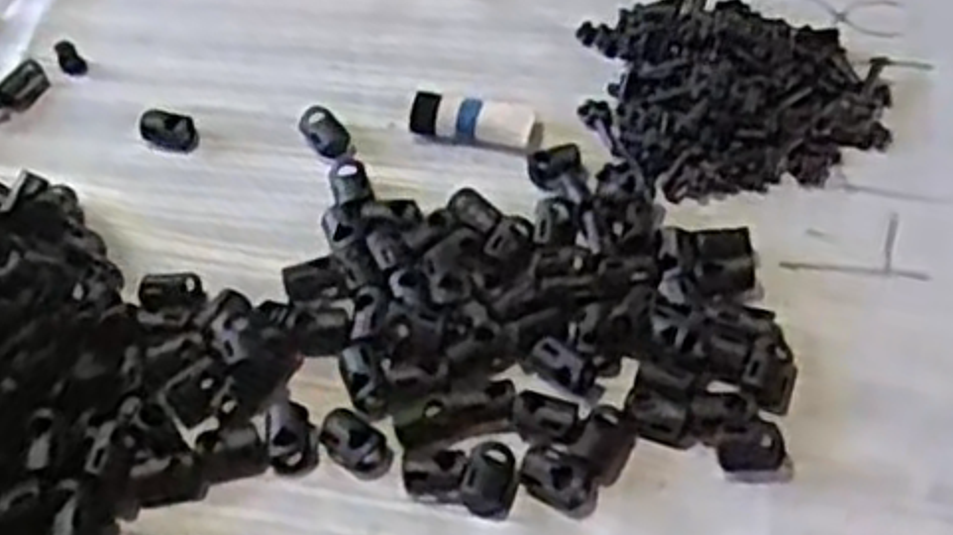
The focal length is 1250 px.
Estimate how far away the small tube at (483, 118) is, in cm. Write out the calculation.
Opposite edges: (408, 113), (543, 133)
True size ~ 5.1 cm
Size in the image = sqrt((543 - 408)**2 + (133 - 113)**2) = 136 px
Depth = focal length * true size / size in the image = 1250 * 5.1 / 136 = 46.9 cm
